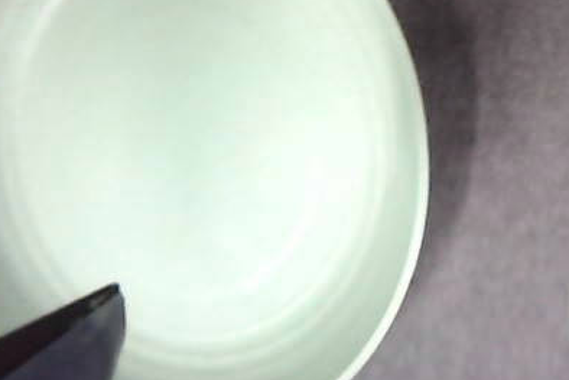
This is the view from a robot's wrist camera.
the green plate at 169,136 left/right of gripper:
left
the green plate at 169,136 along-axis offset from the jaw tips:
11.7 cm
